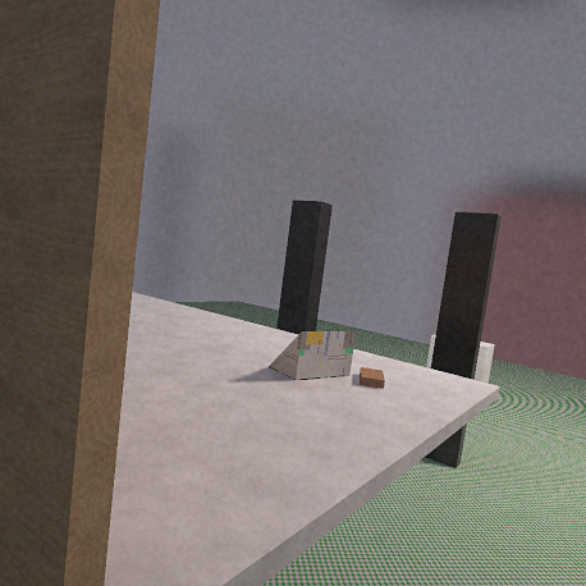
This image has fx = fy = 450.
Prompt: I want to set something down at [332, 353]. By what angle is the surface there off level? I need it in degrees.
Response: 90 degrees

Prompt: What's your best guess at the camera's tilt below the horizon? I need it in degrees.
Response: 5 degrees

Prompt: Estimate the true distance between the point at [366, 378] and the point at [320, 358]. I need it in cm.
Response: 9.5 cm

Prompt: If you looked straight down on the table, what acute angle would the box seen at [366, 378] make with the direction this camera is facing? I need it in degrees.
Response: 8 degrees

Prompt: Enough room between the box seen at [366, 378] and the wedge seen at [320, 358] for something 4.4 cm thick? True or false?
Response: false

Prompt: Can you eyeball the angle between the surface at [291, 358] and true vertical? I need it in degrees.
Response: 0 degrees

